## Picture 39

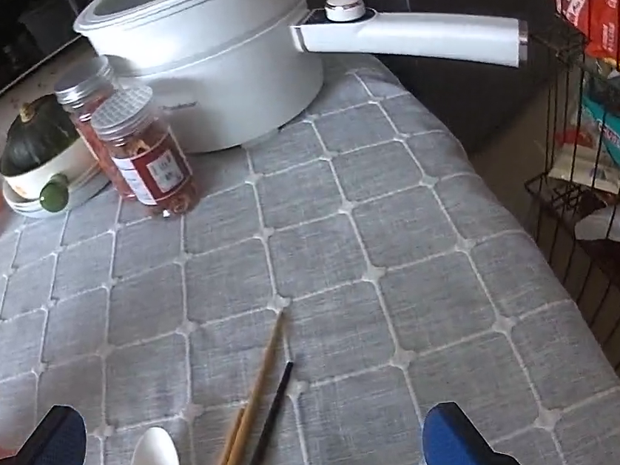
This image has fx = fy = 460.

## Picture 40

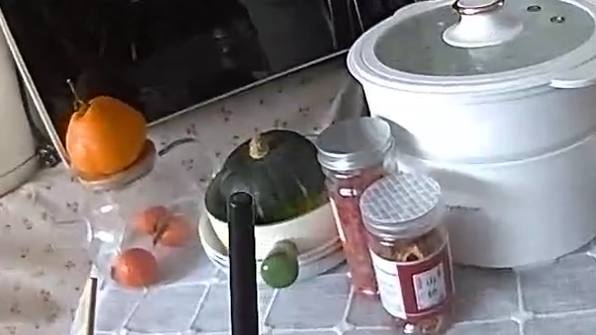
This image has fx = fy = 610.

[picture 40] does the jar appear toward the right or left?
Right.
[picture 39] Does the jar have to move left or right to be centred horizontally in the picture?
Right.
